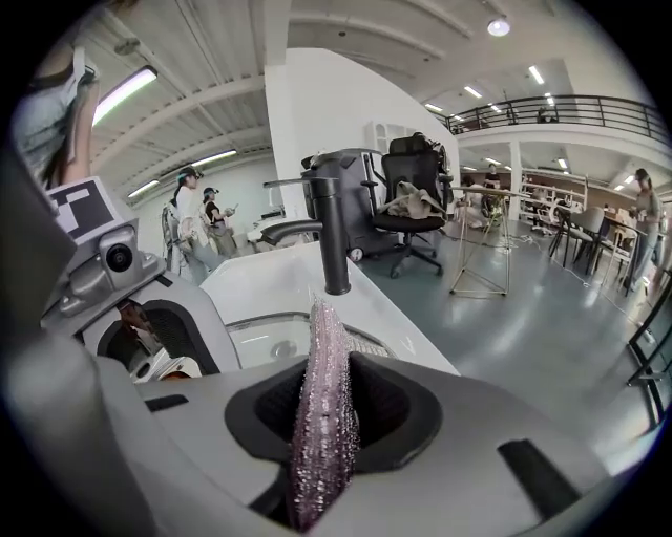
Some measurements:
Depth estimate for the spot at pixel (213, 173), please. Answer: 289 cm.
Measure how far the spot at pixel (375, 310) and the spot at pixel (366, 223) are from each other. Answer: 136 cm.
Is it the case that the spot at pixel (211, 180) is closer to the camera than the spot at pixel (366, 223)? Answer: No.
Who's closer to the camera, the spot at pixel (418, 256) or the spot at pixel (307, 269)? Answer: The spot at pixel (307, 269).
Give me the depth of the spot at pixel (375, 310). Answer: 21 cm.
